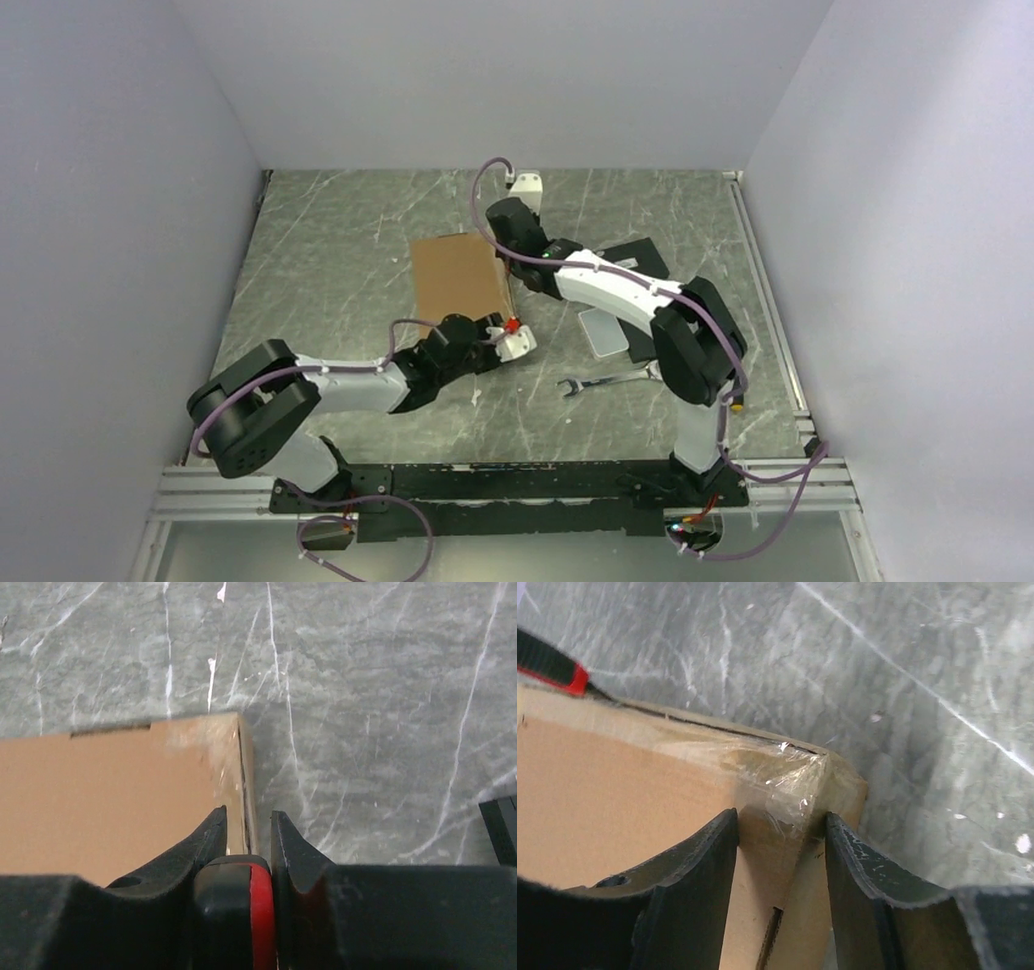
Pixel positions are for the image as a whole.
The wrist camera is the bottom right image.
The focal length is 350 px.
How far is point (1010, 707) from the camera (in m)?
0.166
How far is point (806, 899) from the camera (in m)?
0.149
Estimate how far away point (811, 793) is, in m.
0.135
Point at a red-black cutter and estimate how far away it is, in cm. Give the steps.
Position in the image: (526, 656)
Edges: (522, 673), (540, 639)
Apparent span = sqrt((540 - 522)^2 + (673 - 639)^2) = 38 px
True span: about 1.7 cm
Distance = focal length * true span / apparent span = 350 * 1.7 / 38 = 15.7 cm
